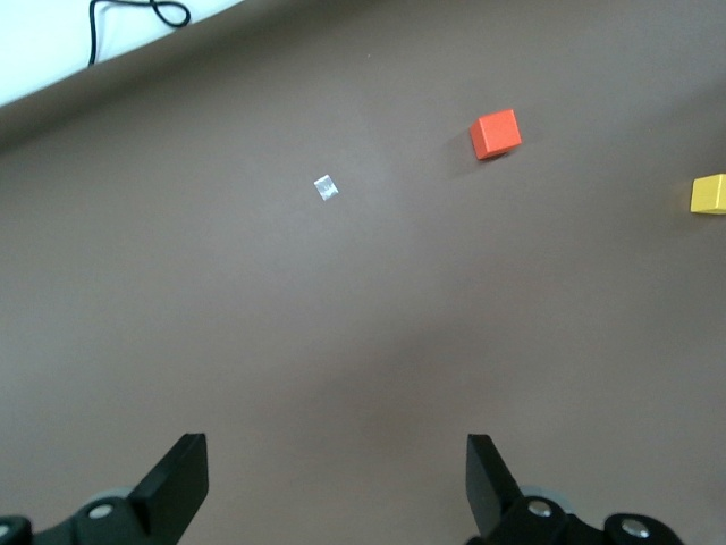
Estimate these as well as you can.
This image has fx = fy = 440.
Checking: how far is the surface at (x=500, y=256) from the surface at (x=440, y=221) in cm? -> 10.2 cm
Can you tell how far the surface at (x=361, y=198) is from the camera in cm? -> 63.5 cm
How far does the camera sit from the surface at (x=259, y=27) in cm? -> 61.7 cm
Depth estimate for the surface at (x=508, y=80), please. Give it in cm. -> 63.4 cm
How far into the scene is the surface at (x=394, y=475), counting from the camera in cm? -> 65.7 cm
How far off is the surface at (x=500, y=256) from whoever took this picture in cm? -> 64.7 cm
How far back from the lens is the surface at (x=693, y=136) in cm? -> 64.8 cm
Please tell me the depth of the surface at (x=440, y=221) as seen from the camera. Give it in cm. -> 64.1 cm
